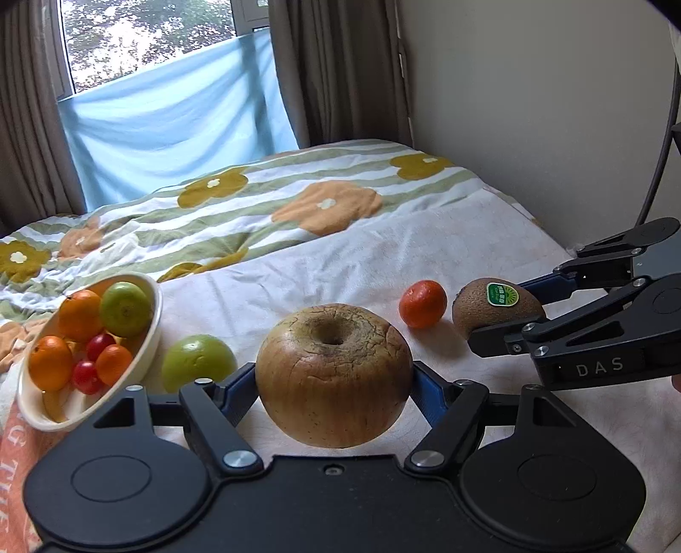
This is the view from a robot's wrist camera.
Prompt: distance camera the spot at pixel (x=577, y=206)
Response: 0.643m.

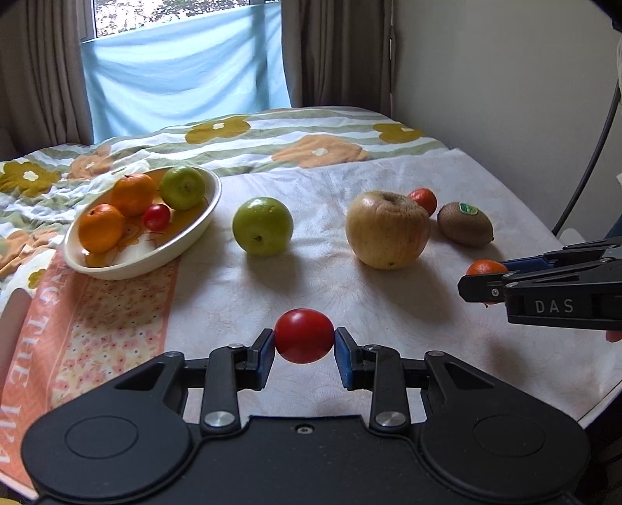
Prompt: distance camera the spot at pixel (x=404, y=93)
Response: 1.201m.

